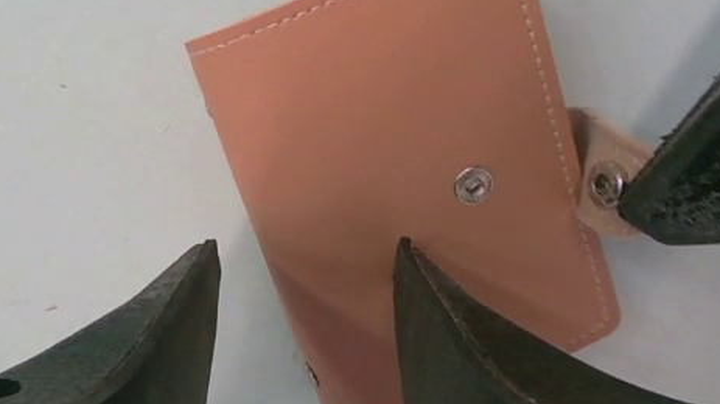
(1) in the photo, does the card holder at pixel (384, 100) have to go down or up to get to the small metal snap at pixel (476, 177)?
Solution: down
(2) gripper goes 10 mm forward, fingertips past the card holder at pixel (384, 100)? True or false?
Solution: false
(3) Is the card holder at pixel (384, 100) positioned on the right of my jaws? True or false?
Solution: true
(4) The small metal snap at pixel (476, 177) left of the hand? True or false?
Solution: false
